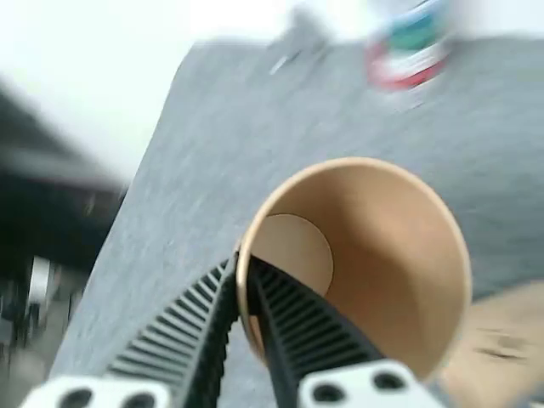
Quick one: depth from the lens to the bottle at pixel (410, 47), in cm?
30.5 cm

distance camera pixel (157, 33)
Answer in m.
0.545 m

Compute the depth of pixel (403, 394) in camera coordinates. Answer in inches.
2.8 in

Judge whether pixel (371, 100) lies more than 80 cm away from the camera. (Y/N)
N

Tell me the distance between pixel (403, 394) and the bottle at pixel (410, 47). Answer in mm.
296 mm

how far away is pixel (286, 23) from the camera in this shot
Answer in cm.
45.3 cm

